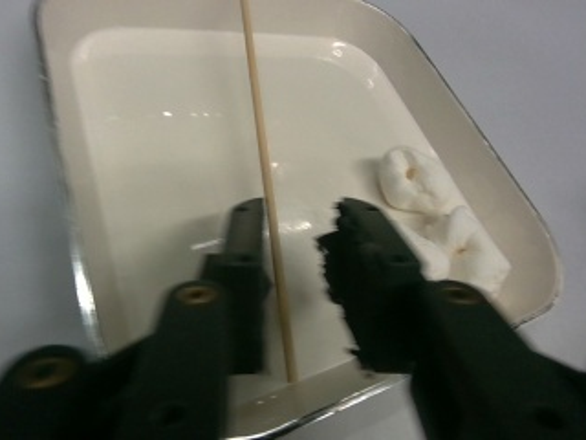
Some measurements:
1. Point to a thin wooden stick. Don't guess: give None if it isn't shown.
x=262, y=165
